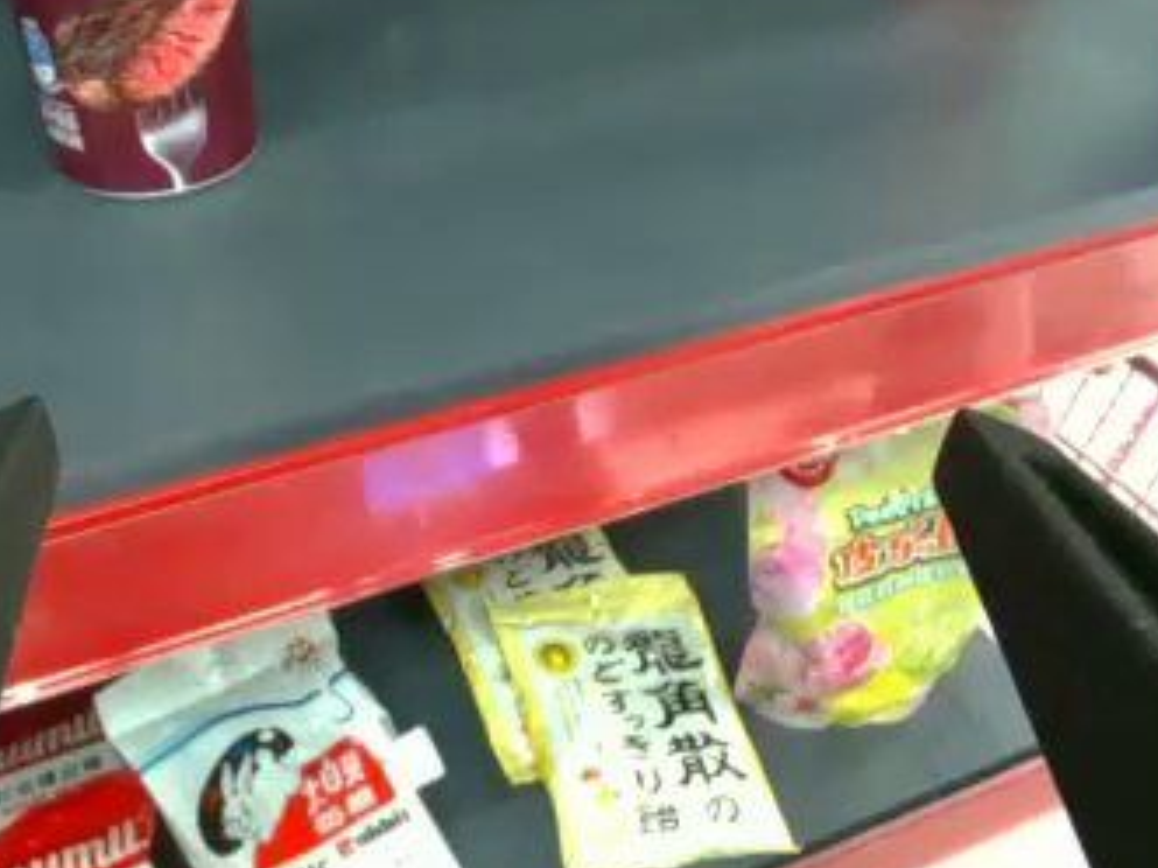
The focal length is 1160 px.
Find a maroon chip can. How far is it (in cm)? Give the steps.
Position in the image: (113, 5)
Edges: (17, 25), (247, 6)
Size in the image = sqrt((247 - 17)^2 + (25 - 6)^2) = 231 px
Real size ≈ 6.5 cm
Distance = focal length * real size / size in the image = 1160 * 6.5 / 231 = 32.6 cm
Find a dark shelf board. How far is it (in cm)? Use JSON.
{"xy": [523, 264], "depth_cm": 31.6}
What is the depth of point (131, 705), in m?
0.635
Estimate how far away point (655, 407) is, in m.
0.294
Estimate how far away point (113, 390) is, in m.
0.284
